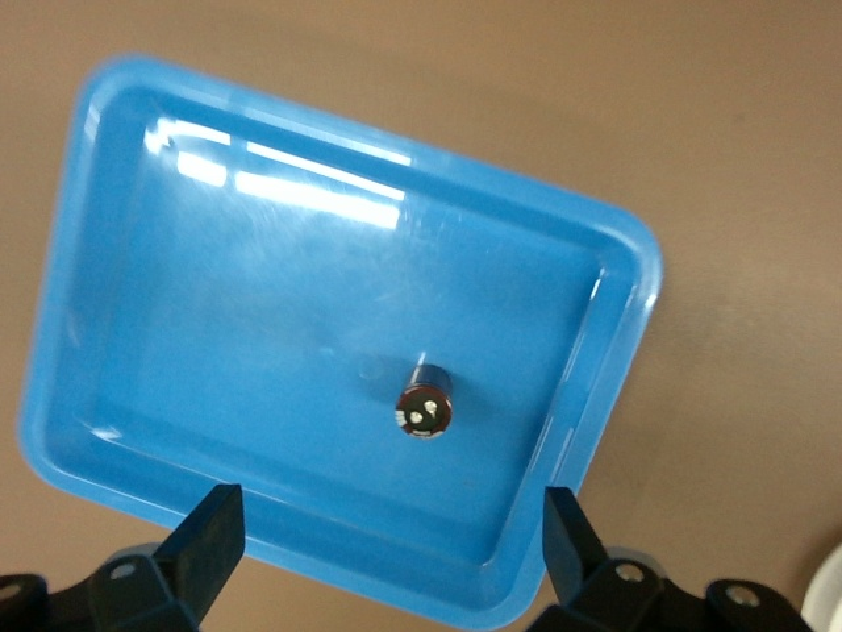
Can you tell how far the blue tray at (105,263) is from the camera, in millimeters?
309 mm.
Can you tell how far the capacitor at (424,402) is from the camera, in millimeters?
266 mm.
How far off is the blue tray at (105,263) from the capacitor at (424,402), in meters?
0.214 m.
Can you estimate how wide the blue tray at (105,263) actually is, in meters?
0.331 m.
